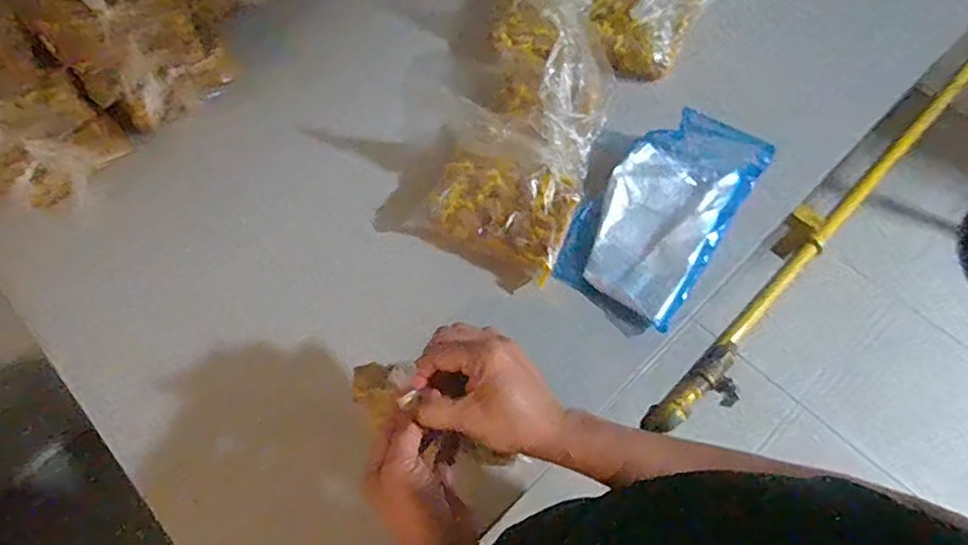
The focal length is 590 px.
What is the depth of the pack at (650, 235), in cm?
62.5
